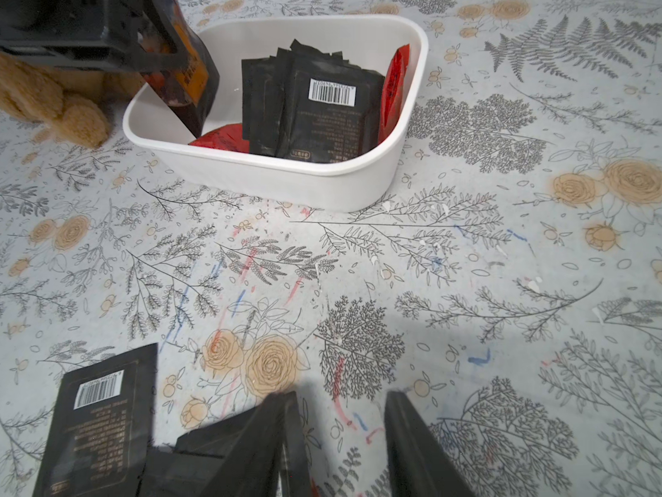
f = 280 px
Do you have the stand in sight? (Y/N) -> N.
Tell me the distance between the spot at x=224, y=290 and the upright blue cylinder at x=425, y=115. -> Not in the image.
How far would I have to move to get from the spot at x=606, y=402 to the storage box at x=269, y=179 in a straight line? -> Approximately 240 millimeters.
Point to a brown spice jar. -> Brown spice jar not visible.
